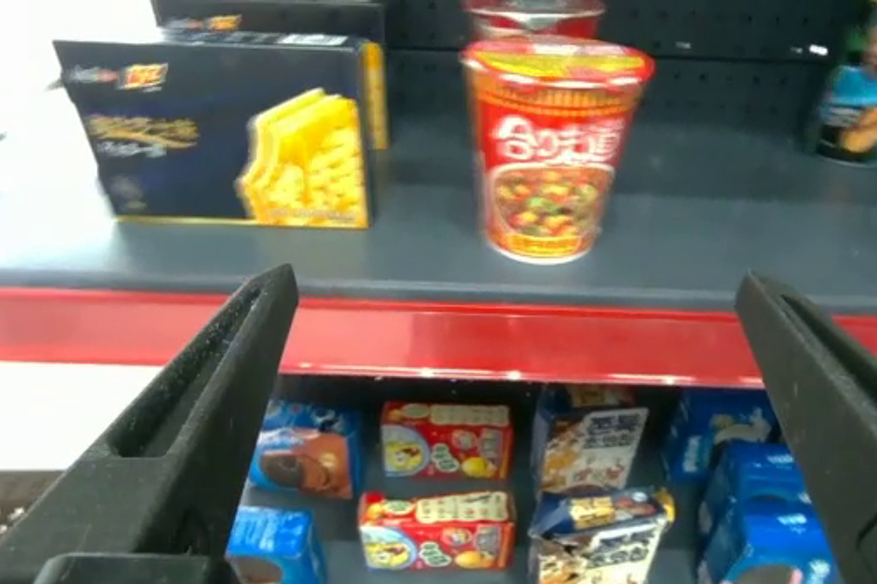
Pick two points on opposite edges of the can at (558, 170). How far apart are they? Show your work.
Real size ≈ 12.1 cm
Edge pixels: (558, 37), (558, 262)
Size in pixels = 262 - 37 = 225 px
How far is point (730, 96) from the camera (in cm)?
51.9
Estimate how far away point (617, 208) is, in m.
0.387
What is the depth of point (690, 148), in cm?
48.0
